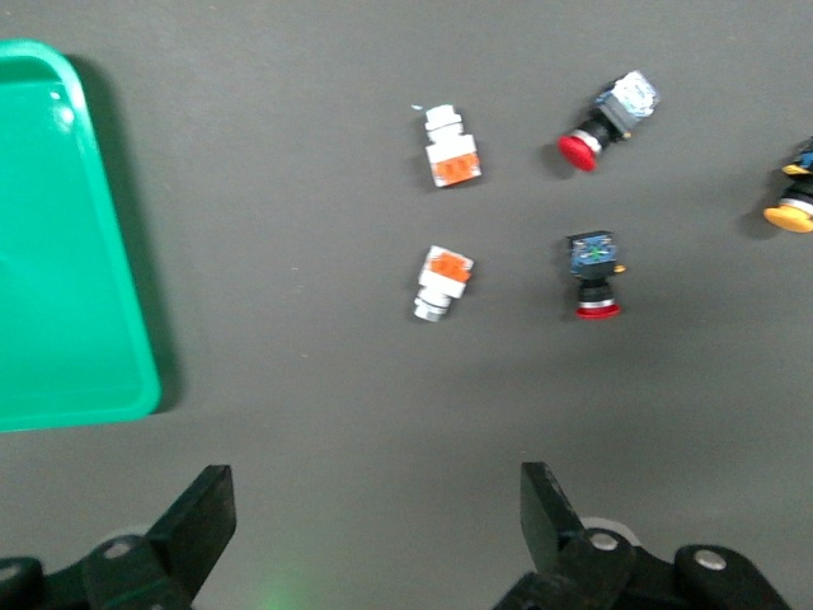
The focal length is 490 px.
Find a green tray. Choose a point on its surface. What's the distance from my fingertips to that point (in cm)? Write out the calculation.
Where the fingertips would meet: at (379, 496), depth ~ 16.4 cm
Green tray: at (78, 365), depth ~ 48.5 cm
Forward = object depth - fingertip depth = 48.5 - 16.4 = 32.1 cm
Right of the fingertips ~ -32.0 cm
Down from the fingertips ~ -0.8 cm
Distance = sqrt(forward**2 + right**2 + down**2) = sqrt(32.1**2 + (-32.0)**2 + (-0.8)**2) = 45.3 cm
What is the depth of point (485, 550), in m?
0.548
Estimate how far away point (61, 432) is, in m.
0.508
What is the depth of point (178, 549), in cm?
11.6
